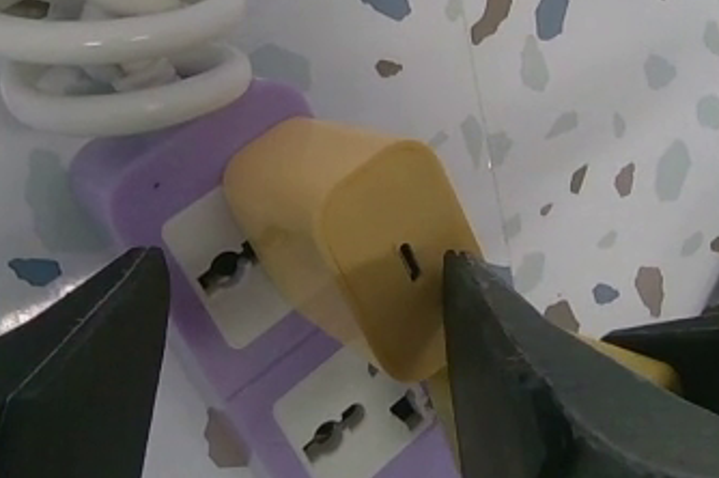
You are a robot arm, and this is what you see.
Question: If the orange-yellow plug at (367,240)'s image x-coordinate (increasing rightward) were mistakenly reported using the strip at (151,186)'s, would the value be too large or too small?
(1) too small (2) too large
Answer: 1

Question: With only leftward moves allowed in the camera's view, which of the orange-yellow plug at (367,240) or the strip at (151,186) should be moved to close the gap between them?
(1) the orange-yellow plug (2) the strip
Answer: 1

